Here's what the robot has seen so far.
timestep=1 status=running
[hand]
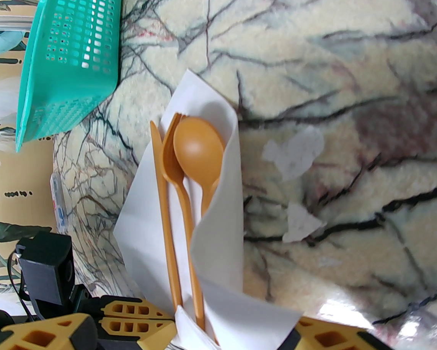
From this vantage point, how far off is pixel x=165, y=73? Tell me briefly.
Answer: I'd say 0.197 m.
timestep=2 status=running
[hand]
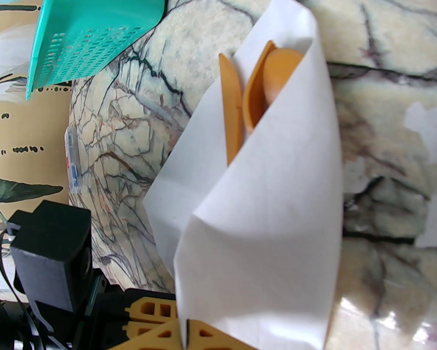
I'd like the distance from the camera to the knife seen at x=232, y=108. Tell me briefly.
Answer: Somewhere near 0.136 m.
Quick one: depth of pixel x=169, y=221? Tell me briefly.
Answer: I'd say 0.190 m.
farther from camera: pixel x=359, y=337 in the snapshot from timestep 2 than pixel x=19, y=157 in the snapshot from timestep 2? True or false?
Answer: false
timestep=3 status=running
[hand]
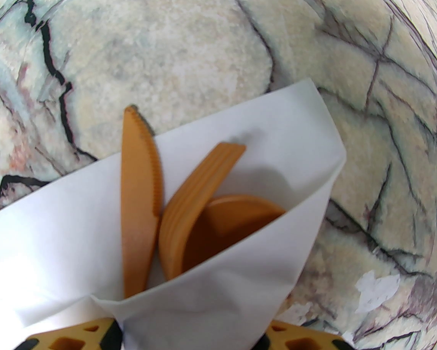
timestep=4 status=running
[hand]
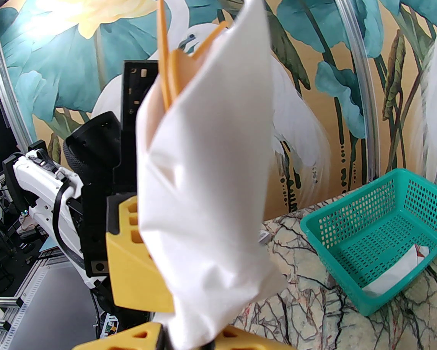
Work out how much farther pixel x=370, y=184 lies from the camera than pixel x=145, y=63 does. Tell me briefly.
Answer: It's 0.386 m deeper.
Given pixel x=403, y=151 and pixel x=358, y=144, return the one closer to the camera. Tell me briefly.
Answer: That's pixel x=403, y=151.
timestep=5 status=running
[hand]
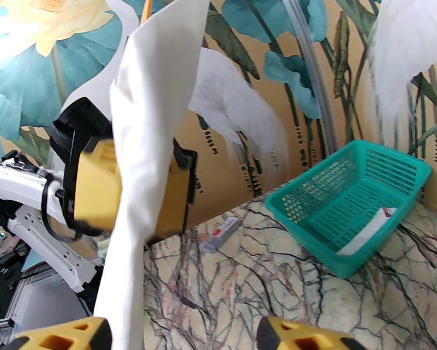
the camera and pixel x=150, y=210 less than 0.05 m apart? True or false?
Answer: false
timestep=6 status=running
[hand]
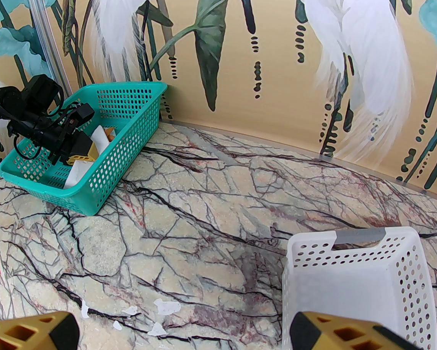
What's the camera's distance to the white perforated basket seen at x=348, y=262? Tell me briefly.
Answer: 0.309 m from the camera.
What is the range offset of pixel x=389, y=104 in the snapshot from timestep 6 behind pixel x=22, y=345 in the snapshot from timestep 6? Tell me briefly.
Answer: Pixel x=389, y=104 in the snapshot from timestep 6 sits 0.334 m further back.
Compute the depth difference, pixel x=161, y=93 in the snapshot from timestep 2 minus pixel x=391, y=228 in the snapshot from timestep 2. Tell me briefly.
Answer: It's 0.113 m farther away.
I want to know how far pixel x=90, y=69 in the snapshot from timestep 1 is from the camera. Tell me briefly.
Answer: 0.219 m or so.
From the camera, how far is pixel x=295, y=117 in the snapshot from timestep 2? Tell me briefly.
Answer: 0.097 m from the camera.
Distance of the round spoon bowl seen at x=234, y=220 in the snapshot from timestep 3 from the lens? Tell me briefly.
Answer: Estimated at 0.074 m.
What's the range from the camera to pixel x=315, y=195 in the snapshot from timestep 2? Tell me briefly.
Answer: Close to 0.099 m.
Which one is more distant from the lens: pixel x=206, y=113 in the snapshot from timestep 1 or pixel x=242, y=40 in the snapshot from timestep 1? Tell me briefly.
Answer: Pixel x=206, y=113 in the snapshot from timestep 1.
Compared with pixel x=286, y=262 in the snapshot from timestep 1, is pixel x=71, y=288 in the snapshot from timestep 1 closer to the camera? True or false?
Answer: false
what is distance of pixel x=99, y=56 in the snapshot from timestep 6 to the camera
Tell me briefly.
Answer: Maybe 0.576 m.
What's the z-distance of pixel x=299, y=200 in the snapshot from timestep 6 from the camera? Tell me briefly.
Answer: About 0.422 m from the camera.
